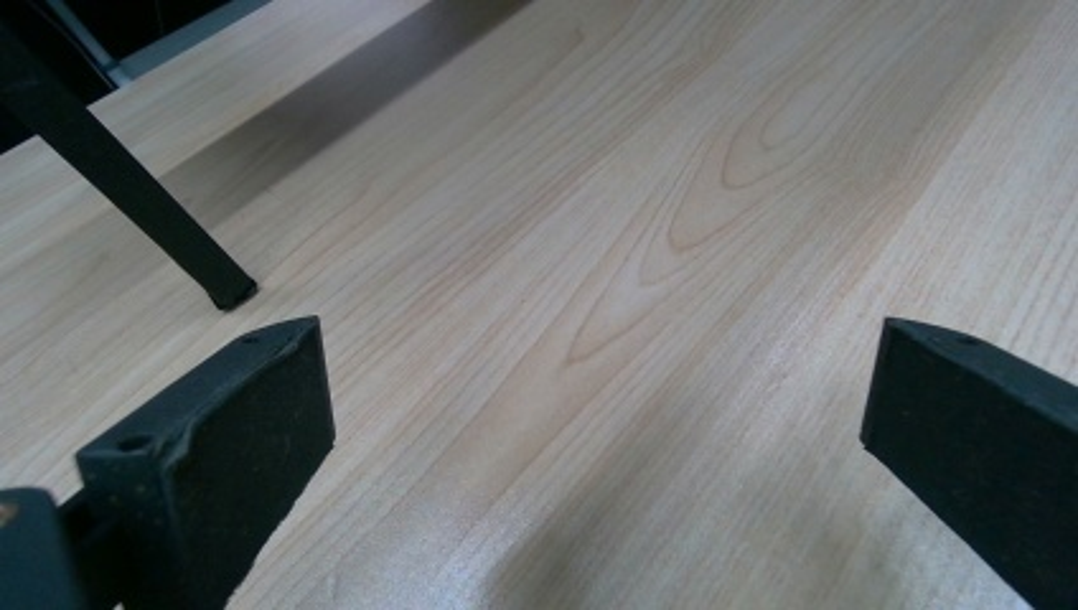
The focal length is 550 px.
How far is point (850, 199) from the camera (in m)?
0.25
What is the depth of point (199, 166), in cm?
45.1
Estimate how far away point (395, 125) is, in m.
0.41
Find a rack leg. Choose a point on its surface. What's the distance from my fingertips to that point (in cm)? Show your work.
Where the fingertips would meet: pixel (585, 343), depth ≈ 11.4 cm
Rack leg: pixel (141, 202), depth ≈ 25.9 cm
Ahead = object depth - fingertip depth = 25.9 - 11.4 = 14.5 cm
Right of the fingertips ≈ -19.7 cm
Down from the fingertips ≈ -5.7 cm
Total distance = sqrt(ahead^2 + right^2 + down^2) = sqrt(14.5^2 + (-19.7)^2 + (-5.7)^2) = 25.1 cm
